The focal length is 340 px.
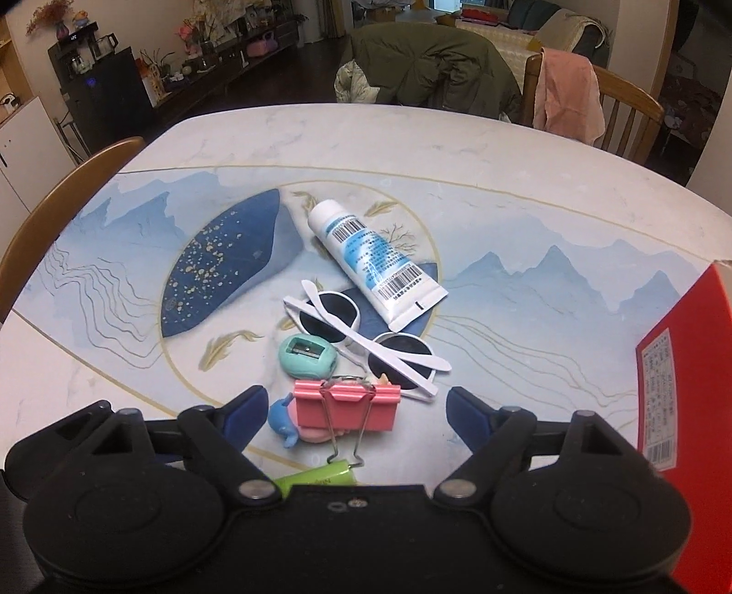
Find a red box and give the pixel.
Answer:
(686,375)

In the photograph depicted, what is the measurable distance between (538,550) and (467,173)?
14.64 inches

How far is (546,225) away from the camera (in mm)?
294

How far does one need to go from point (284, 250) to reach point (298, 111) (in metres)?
0.32

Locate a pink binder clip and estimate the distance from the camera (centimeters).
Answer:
[348, 405], 15.8 centimeters

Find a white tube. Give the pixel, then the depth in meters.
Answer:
[371, 256], 0.256 meters

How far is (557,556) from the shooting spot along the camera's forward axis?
35 mm

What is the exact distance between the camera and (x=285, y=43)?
119.25 inches

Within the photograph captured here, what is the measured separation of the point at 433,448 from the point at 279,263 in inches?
7.74

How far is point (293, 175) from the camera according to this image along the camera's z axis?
0.37 meters

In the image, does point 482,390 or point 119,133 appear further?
point 119,133

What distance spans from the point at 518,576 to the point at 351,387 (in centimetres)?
12.3

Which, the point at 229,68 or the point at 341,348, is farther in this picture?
the point at 229,68

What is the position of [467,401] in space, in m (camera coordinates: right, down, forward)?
(0.039, 0.031, 0.115)

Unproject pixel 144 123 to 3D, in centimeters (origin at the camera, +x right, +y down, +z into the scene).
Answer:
(-149.9, -133.0, 176.2)

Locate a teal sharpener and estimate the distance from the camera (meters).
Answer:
(309, 357), 0.218 meters

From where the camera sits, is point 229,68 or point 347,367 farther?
point 229,68

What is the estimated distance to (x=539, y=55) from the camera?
0.64m

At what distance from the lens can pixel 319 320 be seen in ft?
0.81

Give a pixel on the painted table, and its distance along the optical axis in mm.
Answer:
(503, 160), 356 mm

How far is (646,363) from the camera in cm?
19.2

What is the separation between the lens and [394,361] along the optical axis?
210mm
